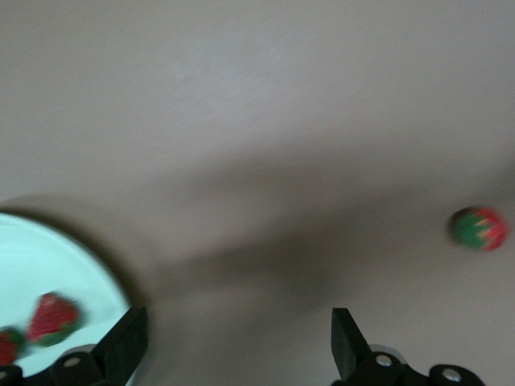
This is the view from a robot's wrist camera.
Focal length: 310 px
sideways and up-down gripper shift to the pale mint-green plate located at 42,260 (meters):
0.16 to the left / 0.01 up
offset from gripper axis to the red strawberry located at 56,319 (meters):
0.14 to the left / 0.03 down
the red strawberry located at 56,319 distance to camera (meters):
0.23
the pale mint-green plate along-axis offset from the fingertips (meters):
0.07
